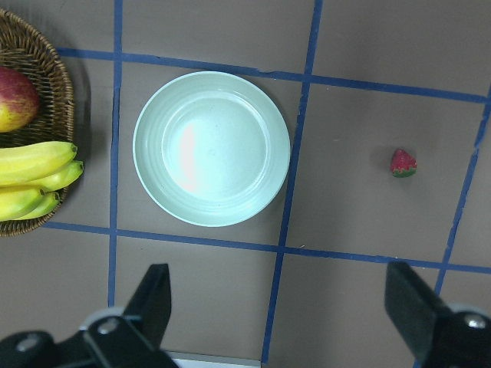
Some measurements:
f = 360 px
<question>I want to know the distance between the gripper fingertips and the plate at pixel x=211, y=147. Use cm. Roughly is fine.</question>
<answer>32 cm</answer>
